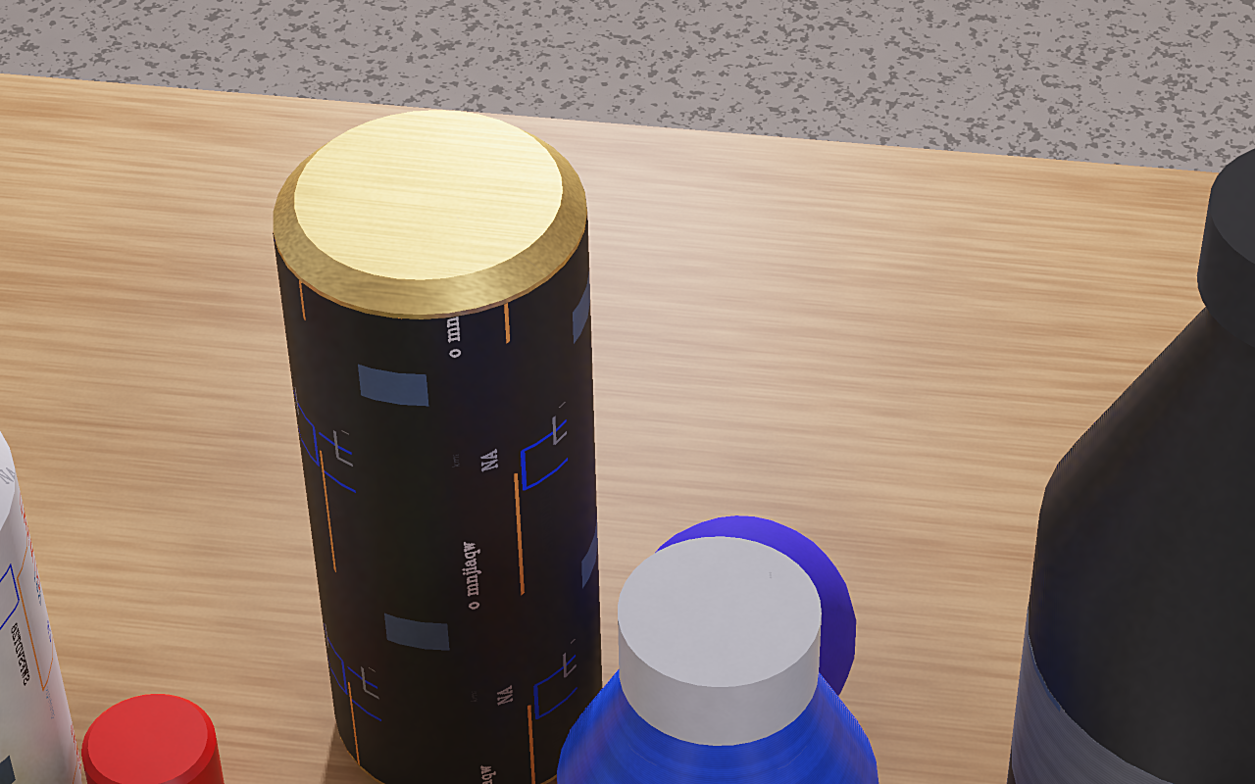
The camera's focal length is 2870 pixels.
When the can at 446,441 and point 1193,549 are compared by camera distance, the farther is the can at 446,441.
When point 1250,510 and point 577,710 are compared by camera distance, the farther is point 577,710.
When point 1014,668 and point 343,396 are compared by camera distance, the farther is point 1014,668.
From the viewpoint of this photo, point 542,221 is 48 cm away.
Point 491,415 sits 48 cm from the camera.
